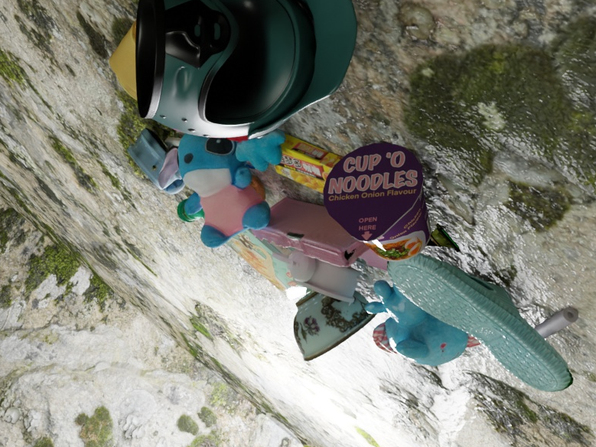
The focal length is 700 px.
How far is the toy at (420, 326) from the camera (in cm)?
105.6
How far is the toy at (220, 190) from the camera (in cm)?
109.9
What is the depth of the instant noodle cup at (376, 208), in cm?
87.2
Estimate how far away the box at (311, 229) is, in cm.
107.5
